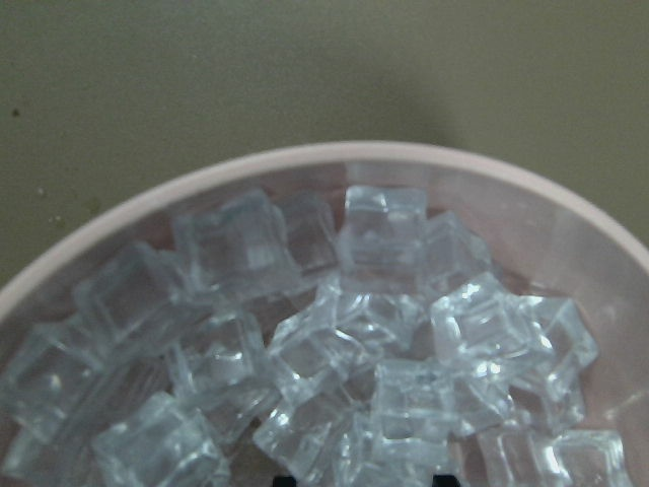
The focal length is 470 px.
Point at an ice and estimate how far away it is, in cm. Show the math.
Pixel: (379, 237)
Opposite edges: (339, 237), (421, 241)
Size in pixels = sqrt((421 - 339)^2 + (241 - 237)^2) = 82 px
Physical size: about 2.2 cm
Depth = focal length * physical size / size in pixels = 470 * 2.2 / 82 = 12.6 cm
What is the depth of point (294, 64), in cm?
17.8
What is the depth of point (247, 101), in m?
0.18
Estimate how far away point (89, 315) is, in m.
0.11
